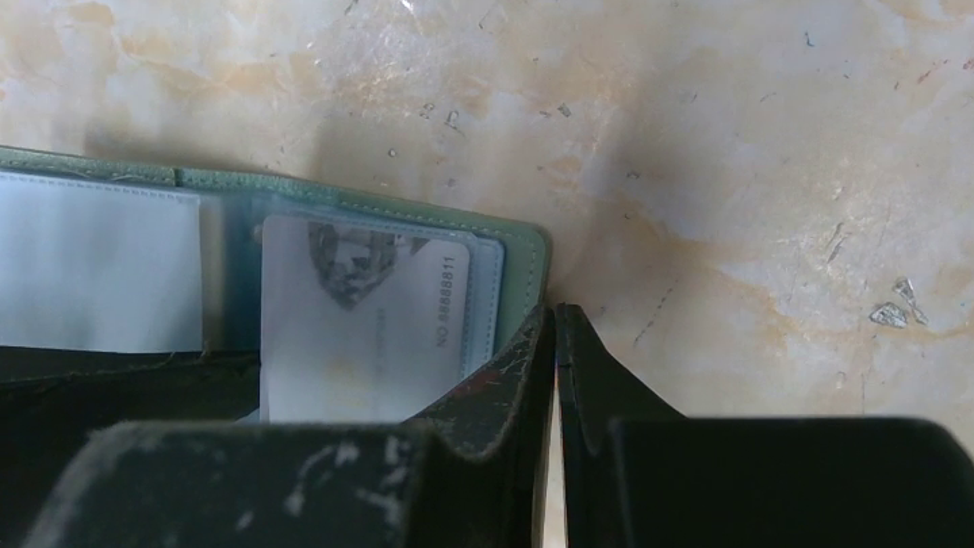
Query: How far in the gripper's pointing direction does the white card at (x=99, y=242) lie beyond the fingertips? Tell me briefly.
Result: That'd be 0.027 meters.
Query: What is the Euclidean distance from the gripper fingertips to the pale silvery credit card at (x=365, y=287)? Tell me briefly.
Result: My estimate: 0.050 meters.
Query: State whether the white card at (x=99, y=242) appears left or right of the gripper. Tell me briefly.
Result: Confirmed: left.
